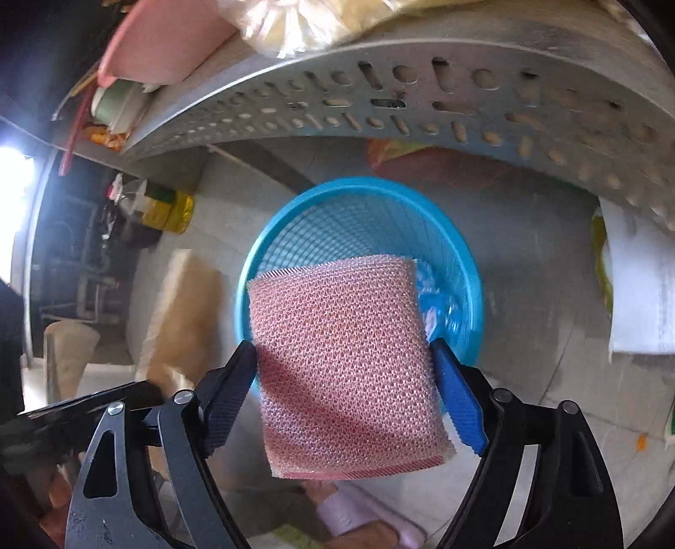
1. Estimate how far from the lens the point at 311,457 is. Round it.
Its depth is about 10 cm.
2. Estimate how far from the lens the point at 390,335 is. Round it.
Its depth is about 11 cm.
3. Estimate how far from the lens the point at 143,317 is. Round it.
Its depth is about 95 cm.
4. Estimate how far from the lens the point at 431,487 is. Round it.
Its depth is about 33 cm.
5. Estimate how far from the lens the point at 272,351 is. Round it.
Its depth is about 11 cm.
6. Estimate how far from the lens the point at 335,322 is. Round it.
Its depth is about 11 cm.
